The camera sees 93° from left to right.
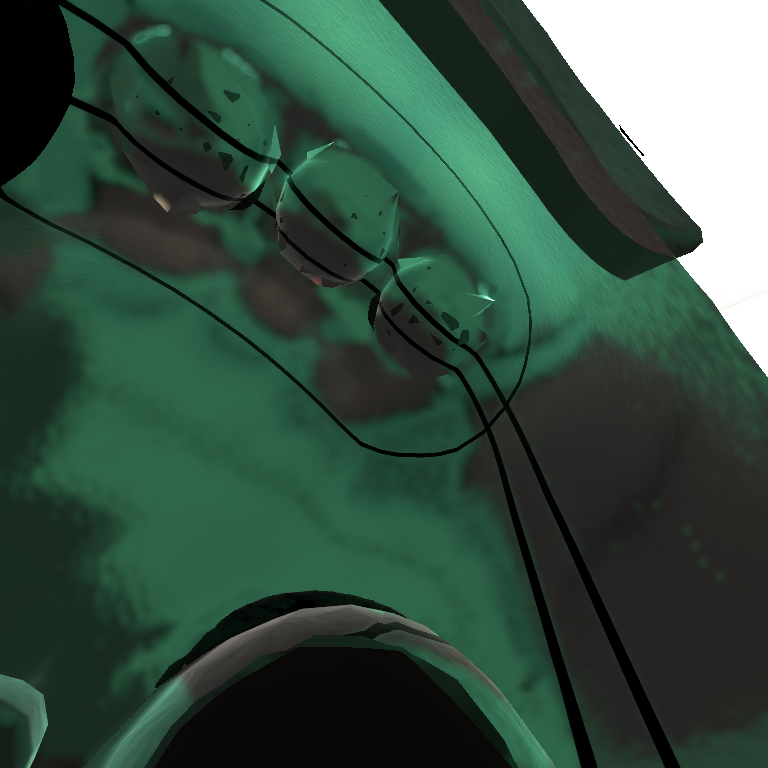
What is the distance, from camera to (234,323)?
41 millimetres

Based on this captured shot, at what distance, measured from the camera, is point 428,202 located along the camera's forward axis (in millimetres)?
51

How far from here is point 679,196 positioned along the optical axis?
25.92 inches

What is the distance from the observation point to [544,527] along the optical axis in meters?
0.032

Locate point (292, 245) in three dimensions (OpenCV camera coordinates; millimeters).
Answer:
(-13, -20, 52)

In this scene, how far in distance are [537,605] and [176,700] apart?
0.024 meters

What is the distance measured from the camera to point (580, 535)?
1.11 inches

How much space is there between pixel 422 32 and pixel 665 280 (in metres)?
0.016

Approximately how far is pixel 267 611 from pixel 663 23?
2.691 ft

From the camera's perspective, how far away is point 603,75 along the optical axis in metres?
0.567

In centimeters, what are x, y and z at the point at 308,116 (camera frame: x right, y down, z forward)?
(-1.0, -3.6, 4.8)

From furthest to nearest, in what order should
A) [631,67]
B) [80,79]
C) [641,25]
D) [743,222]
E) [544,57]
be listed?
[743,222] → [631,67] → [641,25] → [80,79] → [544,57]

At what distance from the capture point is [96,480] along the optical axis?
0.021 meters

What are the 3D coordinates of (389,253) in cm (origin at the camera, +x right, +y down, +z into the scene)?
(0.1, -2.2, 6.1)

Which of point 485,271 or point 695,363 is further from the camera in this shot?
point 485,271

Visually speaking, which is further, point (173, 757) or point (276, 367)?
point (276, 367)

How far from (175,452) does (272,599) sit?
0.041ft

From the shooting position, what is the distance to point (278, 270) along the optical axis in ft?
0.187

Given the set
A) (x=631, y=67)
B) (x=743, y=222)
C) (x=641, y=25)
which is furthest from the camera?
(x=743, y=222)

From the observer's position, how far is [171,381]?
0.097ft

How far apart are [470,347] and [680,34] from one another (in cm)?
78.4

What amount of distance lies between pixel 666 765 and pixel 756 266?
3.372ft
